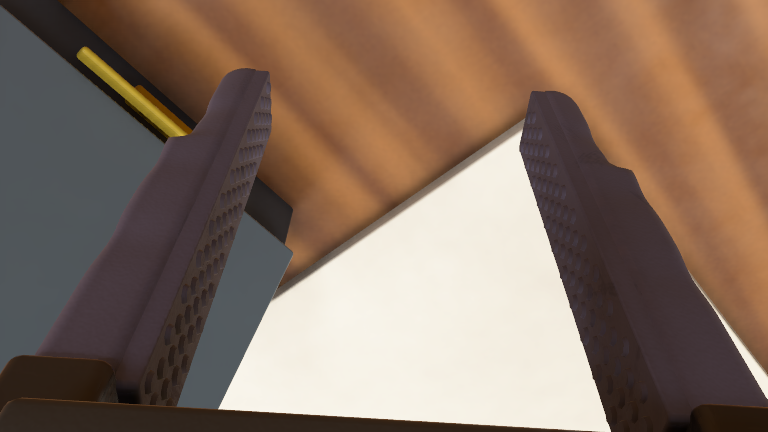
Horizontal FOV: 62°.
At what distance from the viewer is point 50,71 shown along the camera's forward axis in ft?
0.97

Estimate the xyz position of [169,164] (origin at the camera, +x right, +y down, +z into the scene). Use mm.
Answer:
(-40, -10, 120)

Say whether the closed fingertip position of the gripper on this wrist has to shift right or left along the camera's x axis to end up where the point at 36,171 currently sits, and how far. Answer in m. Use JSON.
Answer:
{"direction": "left", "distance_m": 0.154}

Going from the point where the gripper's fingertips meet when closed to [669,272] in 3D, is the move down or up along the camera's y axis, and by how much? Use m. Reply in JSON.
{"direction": "down", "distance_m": 0.036}

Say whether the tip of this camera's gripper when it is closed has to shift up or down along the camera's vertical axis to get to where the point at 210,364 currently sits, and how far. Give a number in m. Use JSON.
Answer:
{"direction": "down", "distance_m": 0.098}

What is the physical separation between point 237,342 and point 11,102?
5.89 inches

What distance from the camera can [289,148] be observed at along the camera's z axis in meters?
0.39

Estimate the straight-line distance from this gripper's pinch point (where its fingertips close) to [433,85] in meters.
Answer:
0.21

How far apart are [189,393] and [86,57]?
165 mm

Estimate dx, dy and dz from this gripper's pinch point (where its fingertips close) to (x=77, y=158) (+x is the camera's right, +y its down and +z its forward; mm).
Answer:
(-143, 1, 127)

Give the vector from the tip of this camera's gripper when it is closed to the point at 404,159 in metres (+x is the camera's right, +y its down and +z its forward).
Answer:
(0.009, -0.007, 0.227)

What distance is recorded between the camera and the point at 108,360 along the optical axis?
0.08 meters

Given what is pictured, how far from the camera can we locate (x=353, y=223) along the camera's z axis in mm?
422

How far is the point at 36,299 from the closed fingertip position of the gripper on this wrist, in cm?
18.5

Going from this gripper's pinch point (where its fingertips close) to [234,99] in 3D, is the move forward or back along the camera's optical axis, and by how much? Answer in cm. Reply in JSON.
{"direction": "back", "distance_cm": 2.2}

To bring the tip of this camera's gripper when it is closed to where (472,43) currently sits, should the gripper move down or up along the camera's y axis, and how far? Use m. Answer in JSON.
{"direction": "up", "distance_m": 0.066}

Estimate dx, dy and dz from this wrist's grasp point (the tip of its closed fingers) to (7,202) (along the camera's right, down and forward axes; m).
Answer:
(-0.159, 0.022, 0.100)

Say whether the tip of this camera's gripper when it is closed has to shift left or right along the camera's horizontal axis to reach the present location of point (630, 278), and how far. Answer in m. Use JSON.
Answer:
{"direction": "right", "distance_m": 0.035}

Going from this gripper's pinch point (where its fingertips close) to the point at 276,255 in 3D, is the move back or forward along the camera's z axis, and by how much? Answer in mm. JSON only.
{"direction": "forward", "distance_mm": 192}

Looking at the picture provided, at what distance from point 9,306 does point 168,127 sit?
0.11 m
